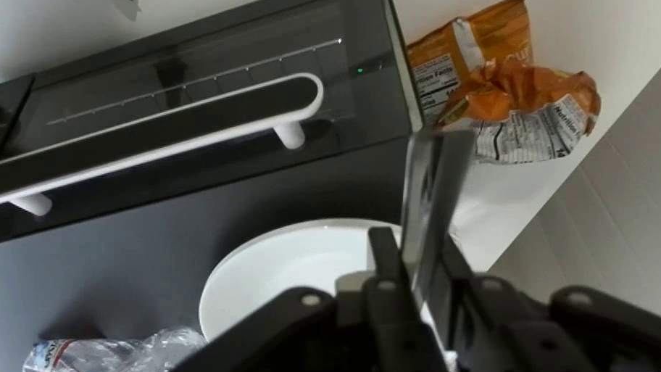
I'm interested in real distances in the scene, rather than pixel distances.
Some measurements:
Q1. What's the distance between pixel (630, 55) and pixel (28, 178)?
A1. 0.470 metres.

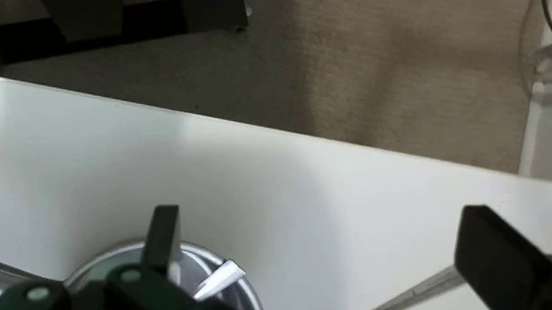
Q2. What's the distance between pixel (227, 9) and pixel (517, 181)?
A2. 0.866 metres.

